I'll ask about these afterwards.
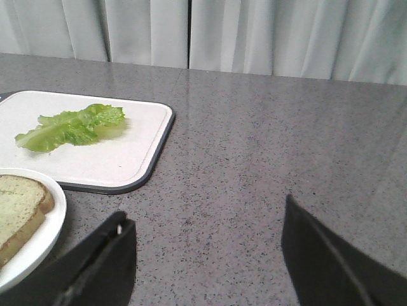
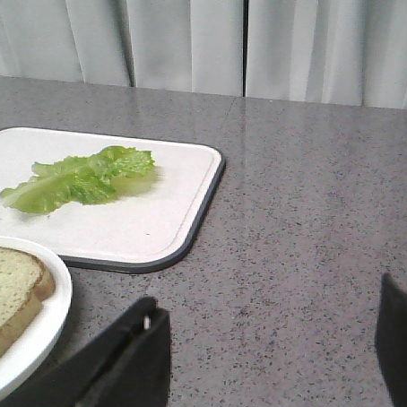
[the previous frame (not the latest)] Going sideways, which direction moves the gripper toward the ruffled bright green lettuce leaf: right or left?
left
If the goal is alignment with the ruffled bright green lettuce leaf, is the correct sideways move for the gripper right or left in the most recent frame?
left
